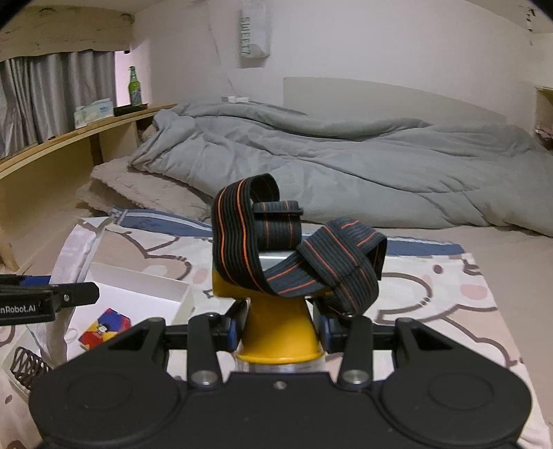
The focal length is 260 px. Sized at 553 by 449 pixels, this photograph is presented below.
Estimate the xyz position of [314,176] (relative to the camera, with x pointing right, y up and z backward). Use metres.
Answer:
(0.089, 0.179, -0.694)

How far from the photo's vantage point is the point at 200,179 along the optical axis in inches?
26.18

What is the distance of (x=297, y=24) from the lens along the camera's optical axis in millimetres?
833

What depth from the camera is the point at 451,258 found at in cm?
47.7

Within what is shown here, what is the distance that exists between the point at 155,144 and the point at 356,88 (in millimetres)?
841

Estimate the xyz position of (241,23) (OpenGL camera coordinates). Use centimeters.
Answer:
(-18.8, 99.7, -85.6)

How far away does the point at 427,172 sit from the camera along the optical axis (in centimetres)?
63.8

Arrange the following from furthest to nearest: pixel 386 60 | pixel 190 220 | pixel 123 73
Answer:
pixel 123 73
pixel 386 60
pixel 190 220

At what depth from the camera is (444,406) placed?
0.129ft

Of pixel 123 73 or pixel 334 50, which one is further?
pixel 123 73

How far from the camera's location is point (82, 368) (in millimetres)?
47

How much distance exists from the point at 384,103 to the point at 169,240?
993 millimetres

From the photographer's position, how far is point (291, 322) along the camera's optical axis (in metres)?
0.107

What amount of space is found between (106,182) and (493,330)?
993 mm

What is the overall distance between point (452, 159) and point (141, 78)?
1.503m

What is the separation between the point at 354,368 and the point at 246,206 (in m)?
0.065

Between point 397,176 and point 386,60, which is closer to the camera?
point 397,176

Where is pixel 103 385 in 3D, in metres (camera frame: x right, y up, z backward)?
(-0.043, -0.035, -0.044)

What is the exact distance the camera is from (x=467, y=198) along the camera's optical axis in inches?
23.78

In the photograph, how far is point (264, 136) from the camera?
0.797m

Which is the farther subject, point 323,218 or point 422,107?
point 422,107

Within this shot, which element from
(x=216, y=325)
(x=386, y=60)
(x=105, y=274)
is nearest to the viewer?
(x=216, y=325)

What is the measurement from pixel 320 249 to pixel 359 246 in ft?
0.051
